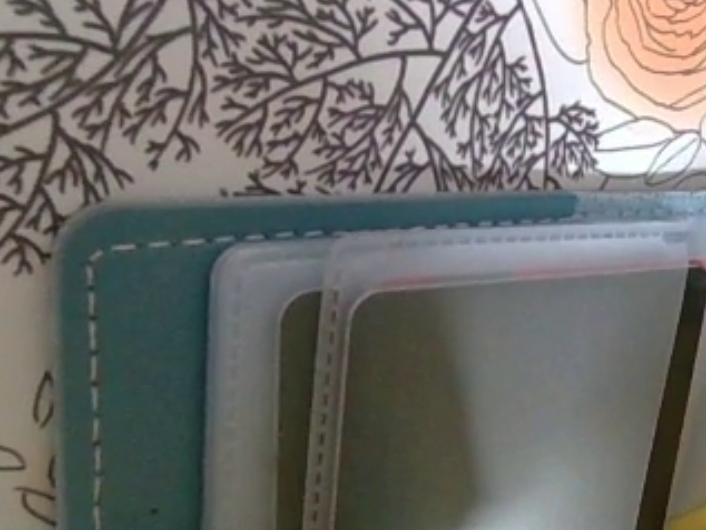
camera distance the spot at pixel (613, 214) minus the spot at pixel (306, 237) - 21 mm
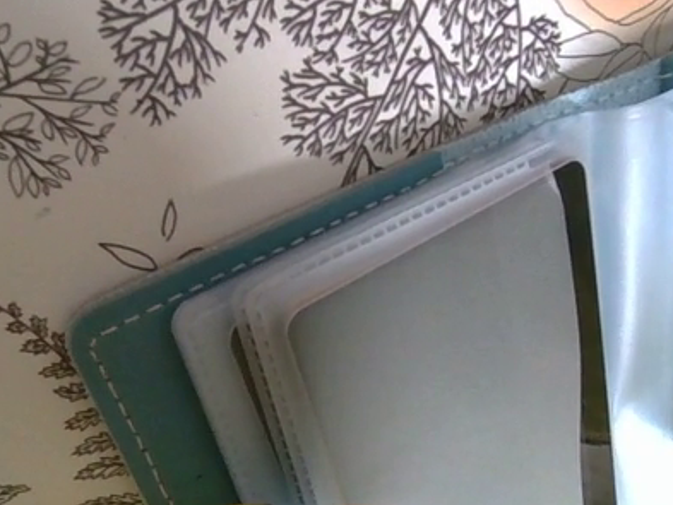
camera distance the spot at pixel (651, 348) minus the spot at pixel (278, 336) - 44 mm
